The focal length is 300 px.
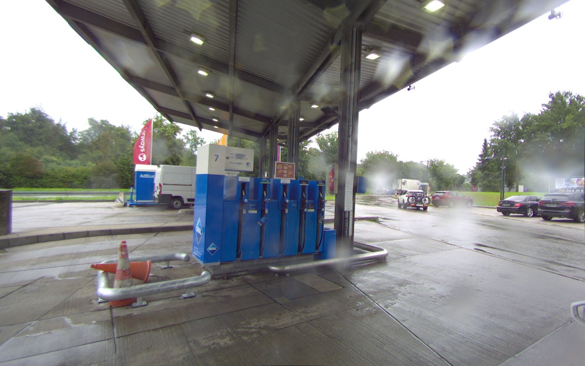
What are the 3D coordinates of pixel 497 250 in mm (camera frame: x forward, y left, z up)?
(7351, -4968, -1531)

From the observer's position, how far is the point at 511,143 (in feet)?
156

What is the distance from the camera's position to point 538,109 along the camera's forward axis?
140ft

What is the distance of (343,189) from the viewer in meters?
6.42

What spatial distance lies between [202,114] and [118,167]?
85.3 feet

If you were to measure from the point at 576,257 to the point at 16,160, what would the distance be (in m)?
47.5

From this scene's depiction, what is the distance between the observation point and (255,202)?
5038 mm

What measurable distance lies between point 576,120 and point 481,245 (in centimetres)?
4749

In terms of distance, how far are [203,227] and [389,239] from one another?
18.0 ft

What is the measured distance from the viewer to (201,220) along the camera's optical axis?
179 inches

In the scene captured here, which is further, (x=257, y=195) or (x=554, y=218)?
(x=554, y=218)

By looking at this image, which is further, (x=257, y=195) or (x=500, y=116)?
(x=500, y=116)

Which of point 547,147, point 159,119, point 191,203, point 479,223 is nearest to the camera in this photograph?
point 191,203

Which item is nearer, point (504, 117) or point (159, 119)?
point (159, 119)

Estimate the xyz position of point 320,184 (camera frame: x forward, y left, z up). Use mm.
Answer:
(5750, -484, 10)

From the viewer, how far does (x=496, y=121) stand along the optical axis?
48867mm

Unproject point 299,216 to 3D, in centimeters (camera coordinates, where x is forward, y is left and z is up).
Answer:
(559, -8, -57)

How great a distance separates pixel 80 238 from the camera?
7.39 m

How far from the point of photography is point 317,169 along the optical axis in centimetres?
6001

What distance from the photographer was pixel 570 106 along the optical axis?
4109 centimetres

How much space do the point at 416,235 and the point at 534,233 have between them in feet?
15.8

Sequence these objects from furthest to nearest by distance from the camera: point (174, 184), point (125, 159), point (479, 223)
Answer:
point (125, 159) > point (174, 184) > point (479, 223)

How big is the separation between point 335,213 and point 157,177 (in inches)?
523
